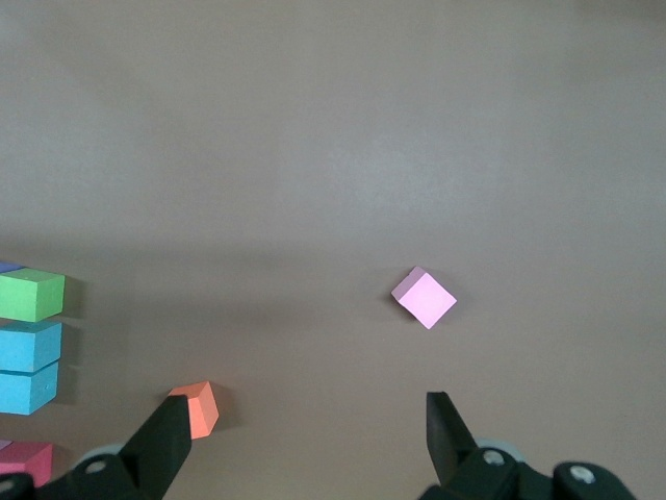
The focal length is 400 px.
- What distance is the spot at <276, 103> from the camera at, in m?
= 0.598
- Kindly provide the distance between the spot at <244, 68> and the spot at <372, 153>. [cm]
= 22.7
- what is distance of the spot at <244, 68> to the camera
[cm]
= 59.1
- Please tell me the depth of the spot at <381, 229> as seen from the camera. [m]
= 0.621
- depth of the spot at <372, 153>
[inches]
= 24.0
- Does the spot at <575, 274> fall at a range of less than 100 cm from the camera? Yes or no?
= yes
